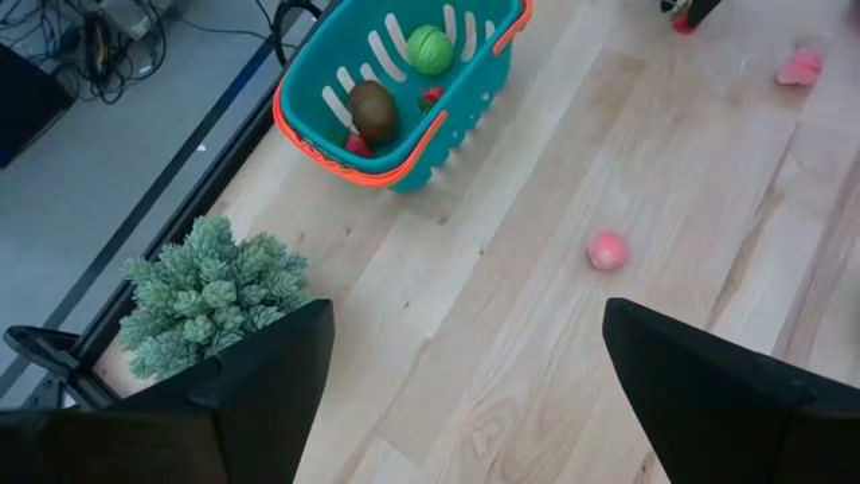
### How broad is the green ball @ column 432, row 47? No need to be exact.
Roughly 5cm

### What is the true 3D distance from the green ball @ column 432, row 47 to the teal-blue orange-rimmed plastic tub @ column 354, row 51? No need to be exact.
Roughly 8cm

